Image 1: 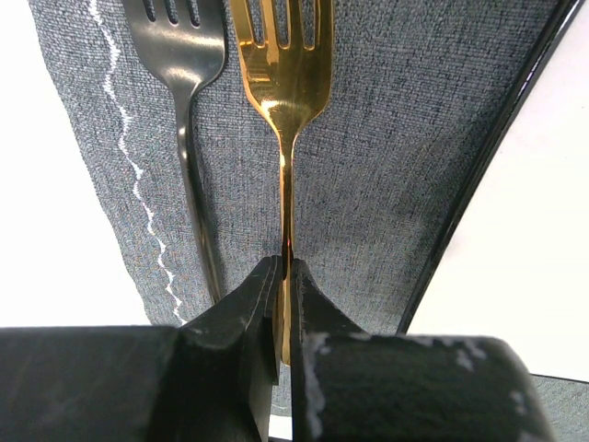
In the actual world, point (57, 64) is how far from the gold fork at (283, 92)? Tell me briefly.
Best guess: 2.8 in.

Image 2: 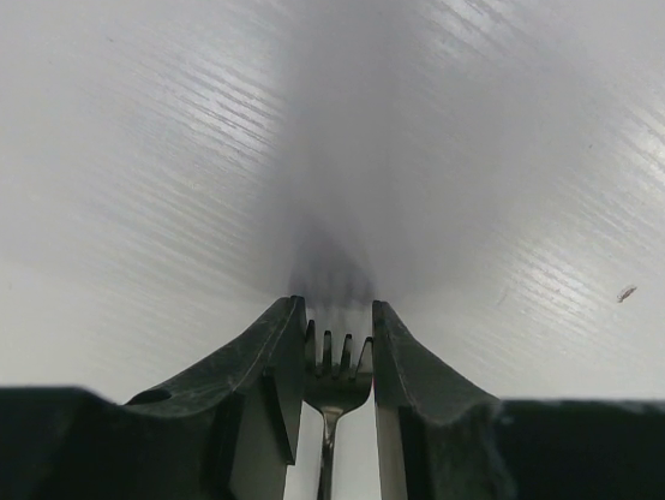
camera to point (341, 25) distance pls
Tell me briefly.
Maybe 4.2 in.

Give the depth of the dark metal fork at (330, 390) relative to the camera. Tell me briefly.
Maybe 6.4 in.

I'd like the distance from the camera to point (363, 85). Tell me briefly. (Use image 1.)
4.0 in or so.

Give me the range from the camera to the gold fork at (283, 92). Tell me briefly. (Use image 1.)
Maybe 3.9 in.

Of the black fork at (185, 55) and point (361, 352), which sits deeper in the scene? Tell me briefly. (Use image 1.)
The black fork at (185, 55) is the farther one.

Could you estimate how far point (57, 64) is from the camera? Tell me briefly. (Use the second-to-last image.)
Maybe 4.3 in.

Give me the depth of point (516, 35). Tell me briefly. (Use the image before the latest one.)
3.3 in.

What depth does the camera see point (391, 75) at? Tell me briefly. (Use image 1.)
I'd say 3.8 in.

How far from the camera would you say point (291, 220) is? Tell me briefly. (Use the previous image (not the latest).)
Somewhere near 5.3 in.

